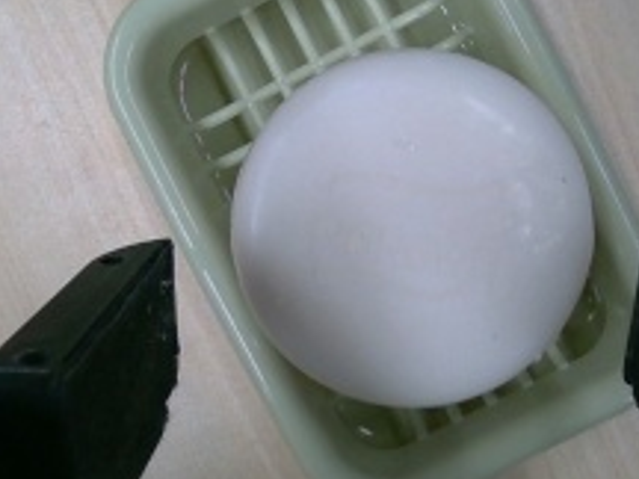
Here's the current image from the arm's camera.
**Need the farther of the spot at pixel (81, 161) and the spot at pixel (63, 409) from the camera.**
the spot at pixel (81, 161)

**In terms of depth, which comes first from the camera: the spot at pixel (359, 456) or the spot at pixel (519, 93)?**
the spot at pixel (519, 93)

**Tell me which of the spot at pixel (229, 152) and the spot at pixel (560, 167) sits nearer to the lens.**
the spot at pixel (560, 167)

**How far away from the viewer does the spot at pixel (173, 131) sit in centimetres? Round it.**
13 centimeters

